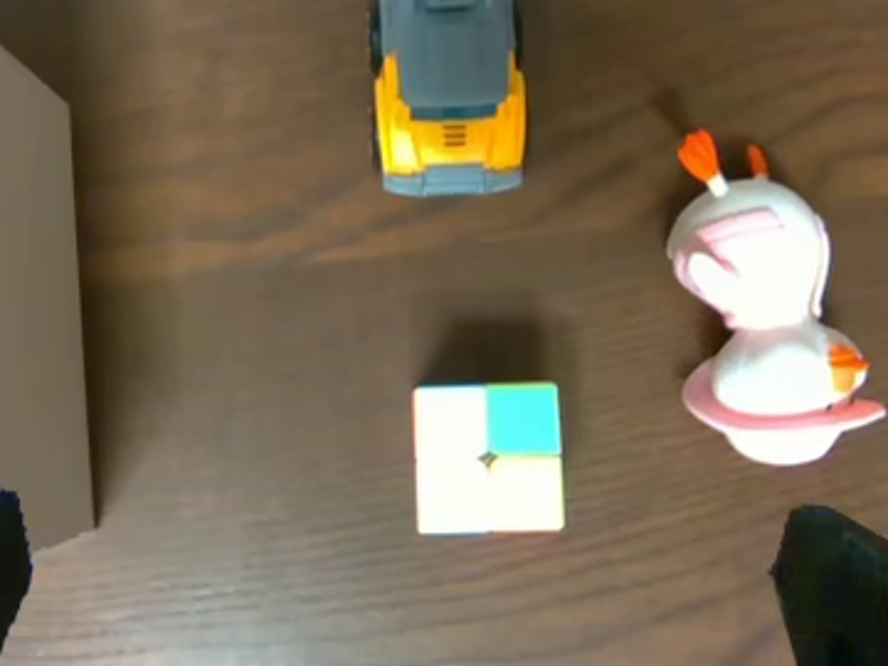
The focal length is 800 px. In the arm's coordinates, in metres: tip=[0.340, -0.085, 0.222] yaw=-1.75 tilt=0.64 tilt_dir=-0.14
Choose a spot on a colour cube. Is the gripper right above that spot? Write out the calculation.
Colour cube: at (482, 457)
Spot straight below the gripper: (412, 478)
Error right in the image ≈ 0.023 m
Error up in the image ≈ 0.007 m
Image right, in the arm's axes = (cos(yaw), sin(yaw)) = (cos(-1.75), sin(-1.75)) = (-0.178, -0.984)
Image up, in the arm's axes = (-sin(yaw), cos(yaw)) = (0.984, -0.178)
Move = error right · image right + error up · image up = 0.023 · (-0.178, -0.984) + 0.007 · (0.984, -0.178) = (0.003, -0.024) m
New position = tip + move = (0.340, -0.085) + (0.003, -0.024) = (0.343, -0.109) m
Distance to move = √(0.003² + (-0.024)²) = 0.024 m
Lined up (within 0.02 m)? 0.024 ≥ 0.02, so no
